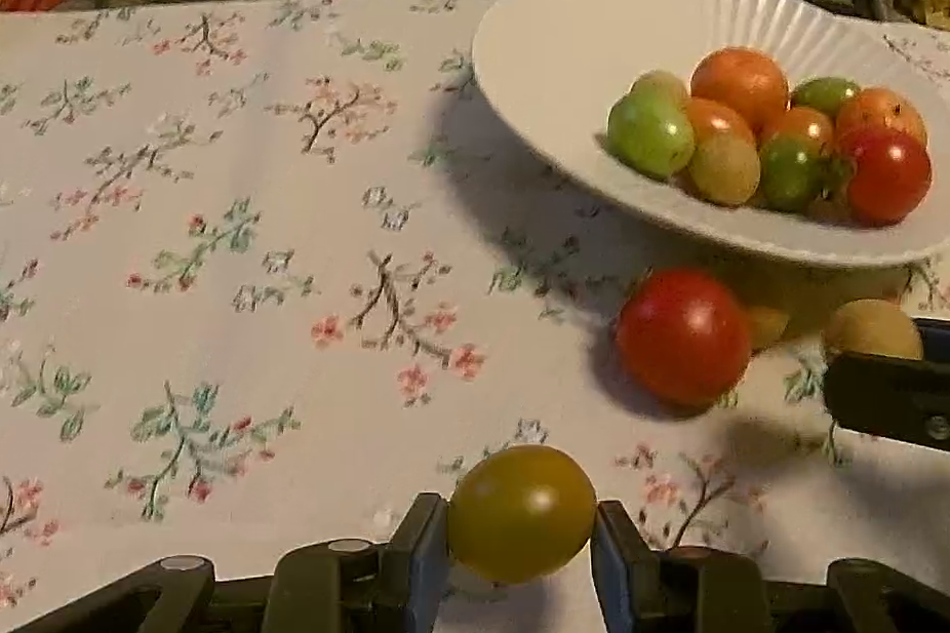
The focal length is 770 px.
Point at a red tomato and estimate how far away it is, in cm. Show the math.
Location: (682, 337)
Opposite edges: (627, 300), (741, 376)
Size in pixels = √((741 − 627)² + (376 − 300)²) = 137 px
Actual size ≈ 3.9 cm
Distance from the camera = focal length × actual size ÷ size in pixels = 770 × 3.9 ÷ 137 = 21.9 cm
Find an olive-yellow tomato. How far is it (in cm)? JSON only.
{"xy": [523, 513], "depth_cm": 14.2}
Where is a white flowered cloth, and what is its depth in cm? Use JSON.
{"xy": [131, 254], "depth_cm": 24.4}
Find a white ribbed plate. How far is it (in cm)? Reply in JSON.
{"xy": [542, 49], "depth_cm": 29.6}
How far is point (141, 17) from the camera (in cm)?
34.9
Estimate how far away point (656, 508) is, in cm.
20.2
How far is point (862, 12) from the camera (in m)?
1.180
